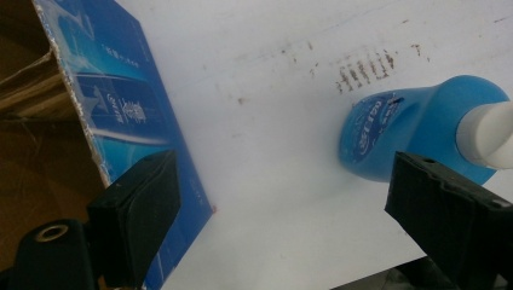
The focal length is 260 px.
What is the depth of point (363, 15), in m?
0.303
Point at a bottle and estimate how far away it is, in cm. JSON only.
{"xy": [444, 122], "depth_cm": 14.5}
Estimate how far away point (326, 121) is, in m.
0.312
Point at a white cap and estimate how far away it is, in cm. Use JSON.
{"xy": [485, 127], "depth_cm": 12.4}
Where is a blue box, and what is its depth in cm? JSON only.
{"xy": [113, 81], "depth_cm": 19.5}
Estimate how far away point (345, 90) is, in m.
0.309
